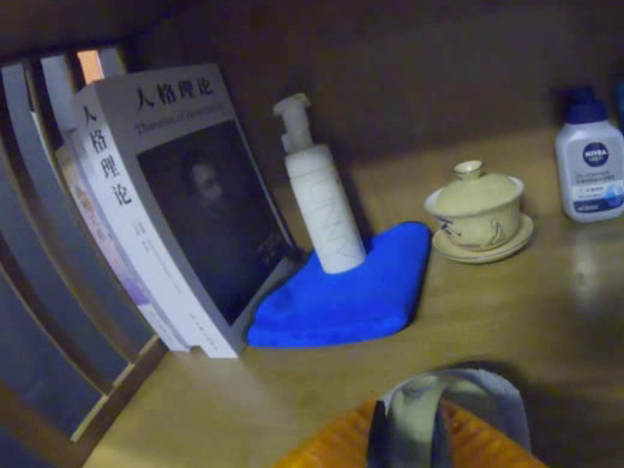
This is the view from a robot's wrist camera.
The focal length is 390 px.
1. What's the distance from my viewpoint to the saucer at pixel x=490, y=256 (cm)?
about 27.5 cm
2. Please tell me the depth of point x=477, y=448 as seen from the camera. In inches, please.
about 3.6 in
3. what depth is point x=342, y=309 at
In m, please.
about 0.277 m
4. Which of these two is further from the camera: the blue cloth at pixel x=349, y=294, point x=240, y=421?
the blue cloth at pixel x=349, y=294
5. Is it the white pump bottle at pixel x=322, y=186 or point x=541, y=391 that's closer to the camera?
point x=541, y=391
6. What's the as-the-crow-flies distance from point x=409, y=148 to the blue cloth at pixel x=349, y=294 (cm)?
about 16.2 cm
